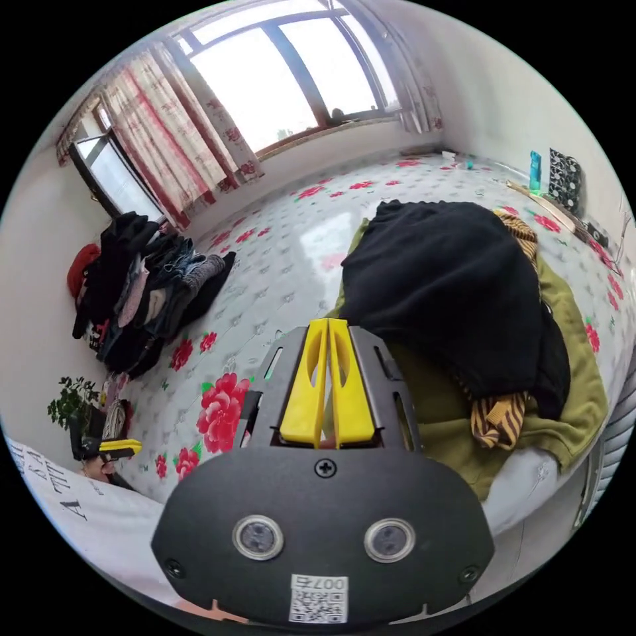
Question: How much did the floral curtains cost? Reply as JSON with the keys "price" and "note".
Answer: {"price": null, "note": "The photo doesn't show what the curtains cost, so I can't tell."}

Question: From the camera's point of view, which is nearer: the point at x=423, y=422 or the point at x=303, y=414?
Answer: the point at x=303, y=414

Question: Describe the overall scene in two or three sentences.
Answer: A fisheye view shows a room with a pale surface patterned with red flowers, with a window and floral curtains at the back. Dark and olive clothing lies spread out on the right, and a heap of mostly dark clothes sits on the left. A black gripper with yellow fingers reaches in from the bottom.

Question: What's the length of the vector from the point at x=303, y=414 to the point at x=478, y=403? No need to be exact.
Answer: 279 mm

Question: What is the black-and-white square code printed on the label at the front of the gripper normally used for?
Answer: It is normally scanned with a camera to read stored information, such as an identifier or a link.

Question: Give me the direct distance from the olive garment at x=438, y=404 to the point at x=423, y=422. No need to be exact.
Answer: 35 mm

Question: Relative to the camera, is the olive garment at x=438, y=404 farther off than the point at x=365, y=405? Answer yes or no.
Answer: yes

